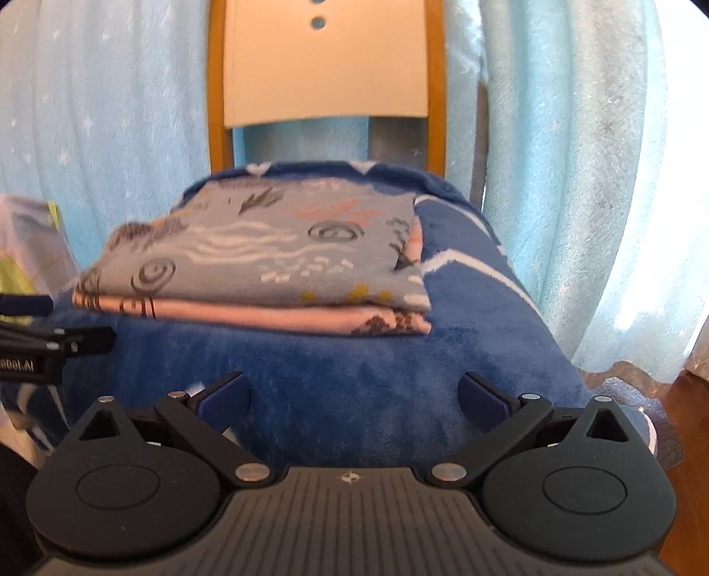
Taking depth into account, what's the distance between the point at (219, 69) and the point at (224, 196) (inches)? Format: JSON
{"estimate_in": 13.1}
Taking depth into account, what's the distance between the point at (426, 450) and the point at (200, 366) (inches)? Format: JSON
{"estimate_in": 4.7}
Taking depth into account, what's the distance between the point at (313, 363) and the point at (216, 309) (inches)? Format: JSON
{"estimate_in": 2.7}
